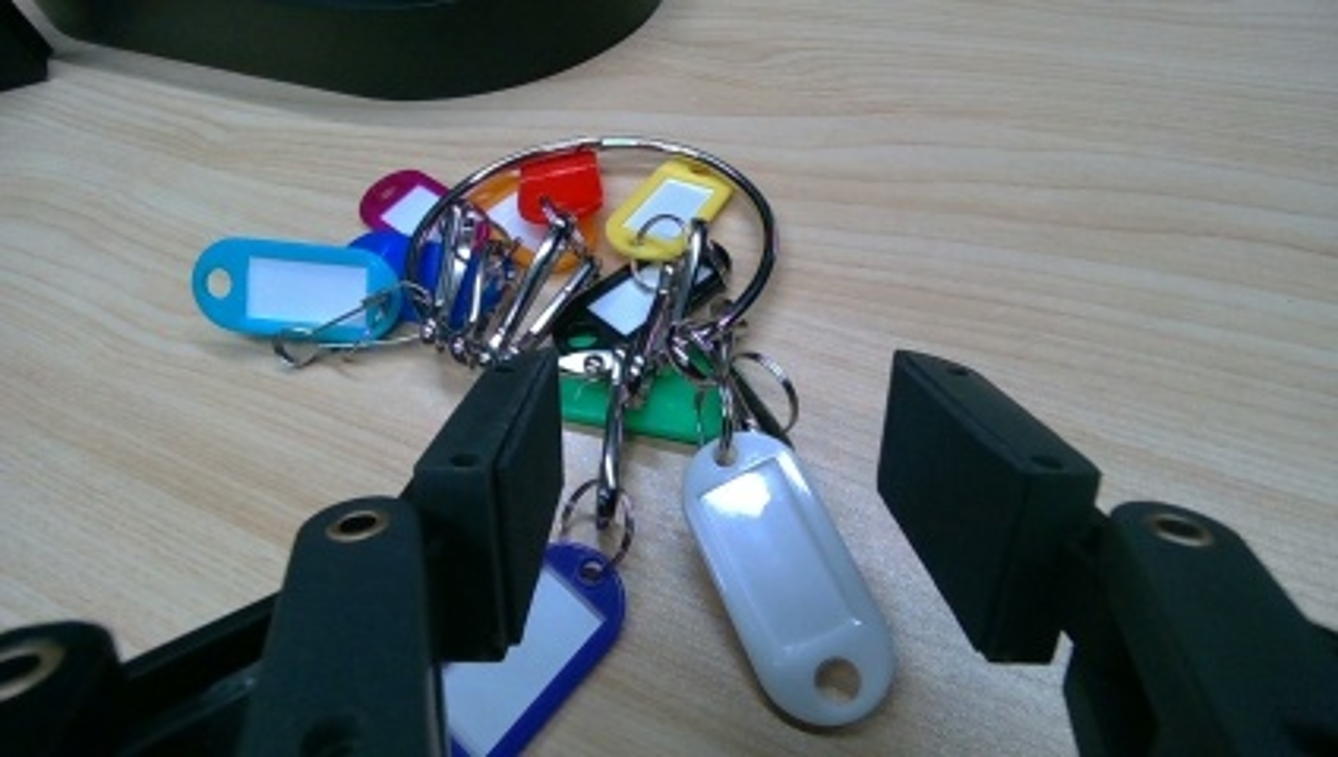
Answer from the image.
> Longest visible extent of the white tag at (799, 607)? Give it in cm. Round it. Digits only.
4
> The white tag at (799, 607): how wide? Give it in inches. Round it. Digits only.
1
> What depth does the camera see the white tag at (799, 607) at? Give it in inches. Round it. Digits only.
4
